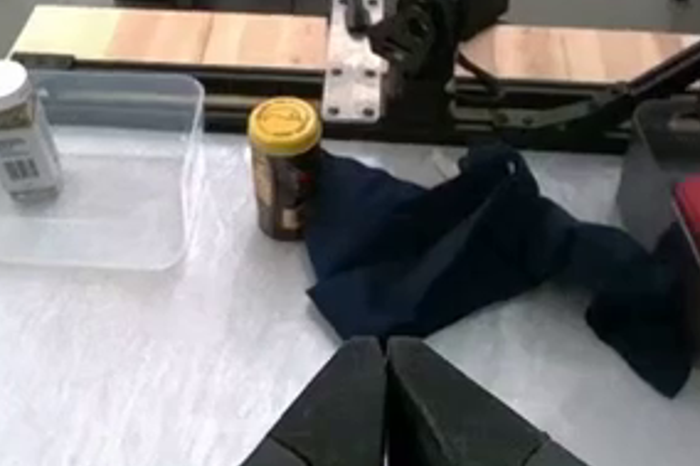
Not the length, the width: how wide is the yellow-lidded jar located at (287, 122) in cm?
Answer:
I'd estimate 4.7cm.
